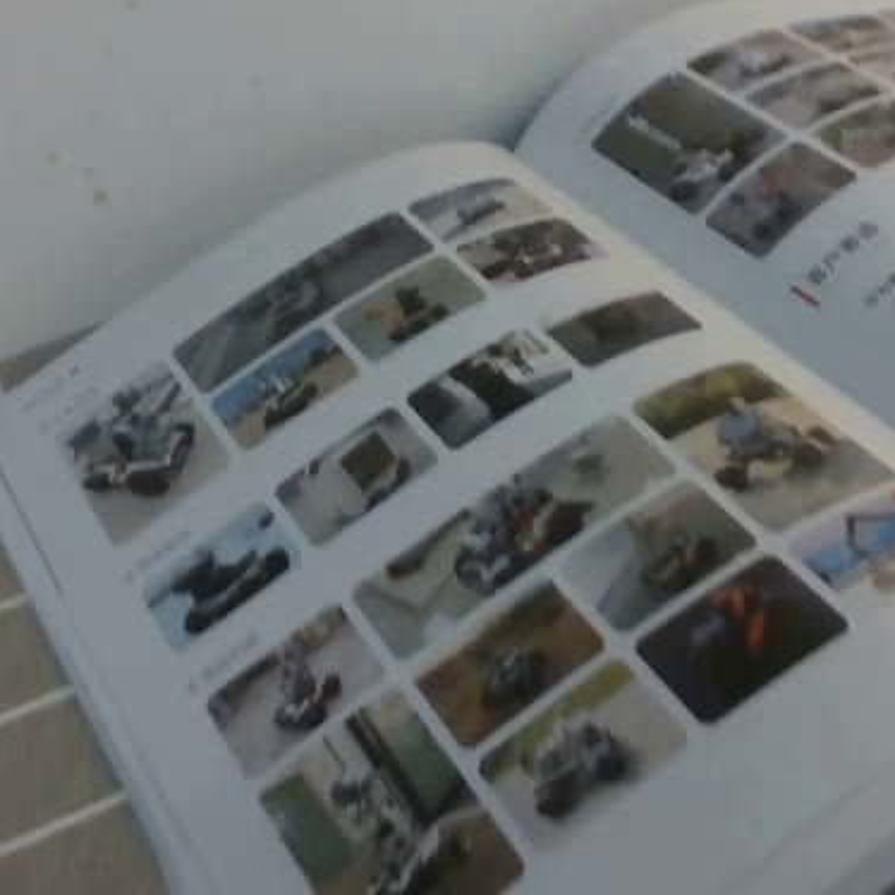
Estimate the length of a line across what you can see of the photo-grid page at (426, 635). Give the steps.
Actual span ≈ 20.8 cm
Edge pixels: (150, 831), (801, 371)
Apparent span = √((801 − 150)² + (831 − 371)²) = 797 px
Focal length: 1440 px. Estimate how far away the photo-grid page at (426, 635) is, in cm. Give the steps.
Distance from the camera = focal length × actual span / apparent span = 1440 × 20.8 / 797 = 37.6 cm
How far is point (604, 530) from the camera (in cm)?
35.7
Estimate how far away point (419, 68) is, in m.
0.508
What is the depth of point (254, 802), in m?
0.338
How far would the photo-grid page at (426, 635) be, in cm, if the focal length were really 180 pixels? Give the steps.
Distance from the camera = focal length × actual span / apparent span = 180 × 20.8 / 797 = 4.7 cm
